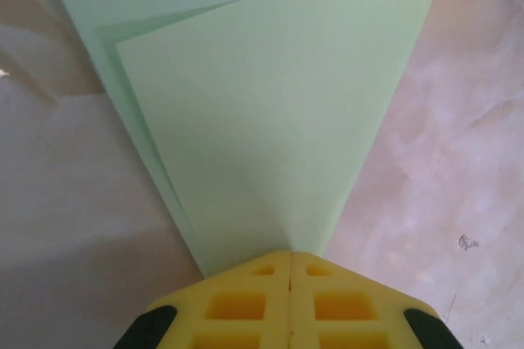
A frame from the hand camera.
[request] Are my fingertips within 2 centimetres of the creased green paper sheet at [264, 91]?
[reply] nope
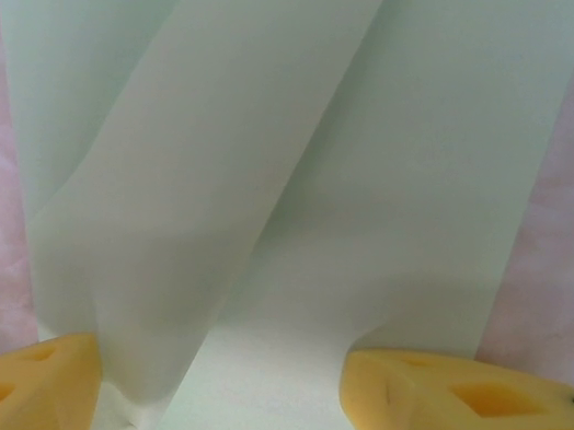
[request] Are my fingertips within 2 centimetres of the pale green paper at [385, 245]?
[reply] nope
